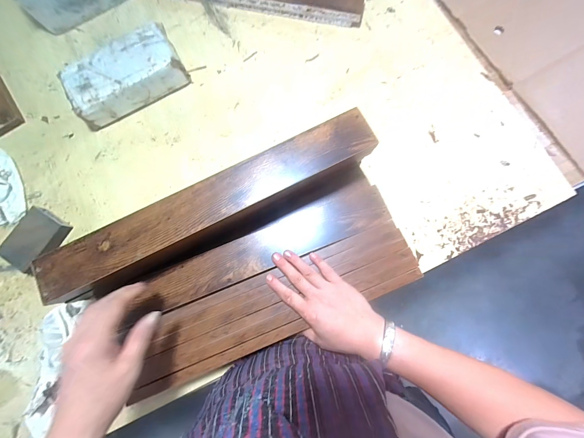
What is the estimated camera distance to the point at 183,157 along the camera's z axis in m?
0.487

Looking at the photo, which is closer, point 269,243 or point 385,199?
point 269,243

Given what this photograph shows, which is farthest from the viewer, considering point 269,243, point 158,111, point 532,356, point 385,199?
point 532,356

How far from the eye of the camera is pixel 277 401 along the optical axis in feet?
0.719

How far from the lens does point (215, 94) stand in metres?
0.510

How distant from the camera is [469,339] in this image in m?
1.257

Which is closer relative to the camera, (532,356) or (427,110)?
(427,110)

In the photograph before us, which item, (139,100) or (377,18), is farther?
(377,18)

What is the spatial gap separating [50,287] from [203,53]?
0.494 meters

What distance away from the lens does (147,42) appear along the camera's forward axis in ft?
1.519

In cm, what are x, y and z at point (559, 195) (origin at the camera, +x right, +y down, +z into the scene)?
(47.8, -4.1, 45.6)

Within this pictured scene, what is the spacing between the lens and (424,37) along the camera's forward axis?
0.524 metres

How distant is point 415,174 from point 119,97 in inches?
21.91

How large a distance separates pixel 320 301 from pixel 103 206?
0.431 metres

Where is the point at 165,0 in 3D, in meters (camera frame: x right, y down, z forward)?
(-0.275, -0.474, 0.553)

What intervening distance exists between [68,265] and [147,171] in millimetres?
222

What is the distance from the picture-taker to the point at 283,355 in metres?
0.365

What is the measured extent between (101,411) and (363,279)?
331mm

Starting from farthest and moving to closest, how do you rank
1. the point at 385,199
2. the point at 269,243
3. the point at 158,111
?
the point at 158,111
the point at 385,199
the point at 269,243

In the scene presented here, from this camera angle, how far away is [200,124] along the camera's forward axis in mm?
496

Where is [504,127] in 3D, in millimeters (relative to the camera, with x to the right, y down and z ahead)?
(403, -174, 482)

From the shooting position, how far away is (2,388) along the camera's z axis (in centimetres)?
42.2

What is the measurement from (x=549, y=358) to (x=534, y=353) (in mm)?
70
